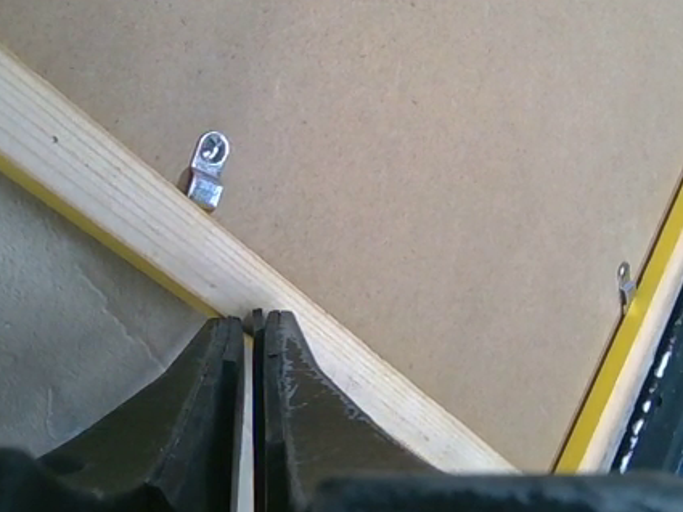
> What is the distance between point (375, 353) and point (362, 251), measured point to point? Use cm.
about 3 cm
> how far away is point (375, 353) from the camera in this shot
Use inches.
about 7 in
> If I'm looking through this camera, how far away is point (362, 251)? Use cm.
about 18 cm
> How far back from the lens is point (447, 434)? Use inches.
about 8 in
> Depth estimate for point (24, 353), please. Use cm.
about 13 cm
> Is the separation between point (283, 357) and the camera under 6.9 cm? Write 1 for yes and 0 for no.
0
